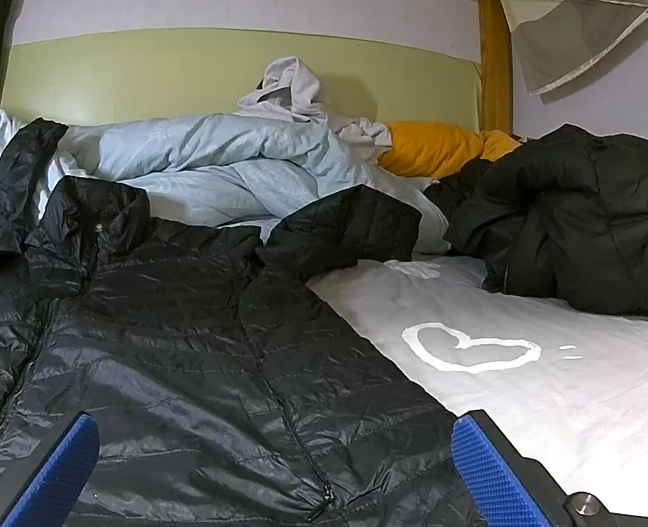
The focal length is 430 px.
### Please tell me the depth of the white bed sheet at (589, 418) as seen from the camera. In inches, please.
~9.8 inches

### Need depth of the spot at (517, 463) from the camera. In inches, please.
~3.2 inches

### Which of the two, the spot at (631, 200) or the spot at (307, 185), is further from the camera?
the spot at (307, 185)

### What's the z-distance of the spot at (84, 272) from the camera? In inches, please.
~21.4 inches

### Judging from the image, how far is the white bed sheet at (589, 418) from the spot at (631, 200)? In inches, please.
~12.2 inches

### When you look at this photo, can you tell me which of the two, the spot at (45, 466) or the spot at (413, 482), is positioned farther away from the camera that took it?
the spot at (413, 482)

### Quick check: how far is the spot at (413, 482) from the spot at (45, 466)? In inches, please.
~6.3 inches

